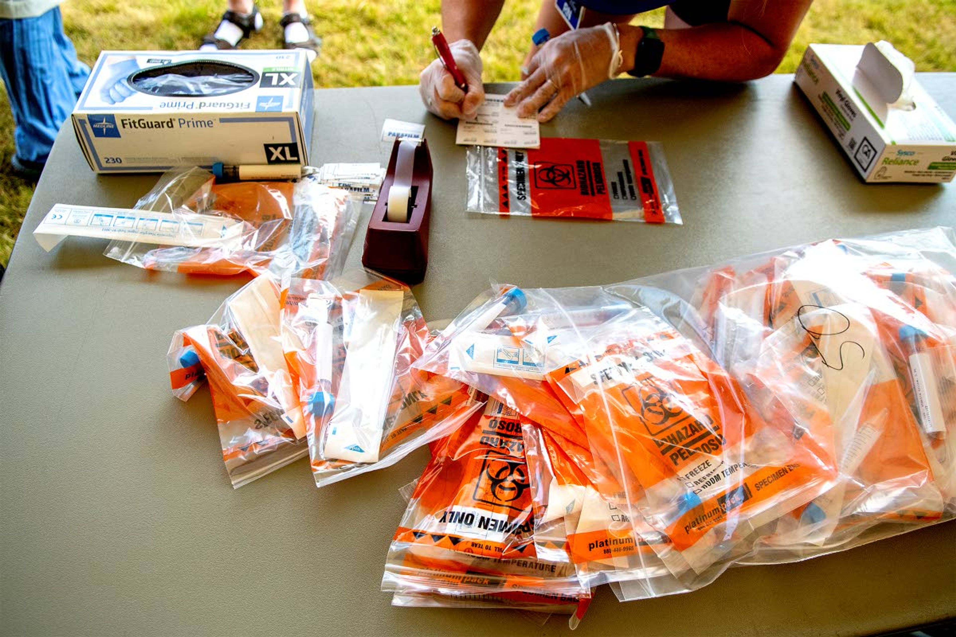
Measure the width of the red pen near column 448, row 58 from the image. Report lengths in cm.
1.1 cm
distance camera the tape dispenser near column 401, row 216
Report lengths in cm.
74.5 cm
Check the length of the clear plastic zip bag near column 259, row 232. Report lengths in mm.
235 mm
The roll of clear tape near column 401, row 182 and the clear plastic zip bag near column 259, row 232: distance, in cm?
15.1 cm
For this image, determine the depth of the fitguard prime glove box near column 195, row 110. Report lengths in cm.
80.1 cm
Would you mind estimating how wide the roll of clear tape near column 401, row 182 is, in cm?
1.7 cm
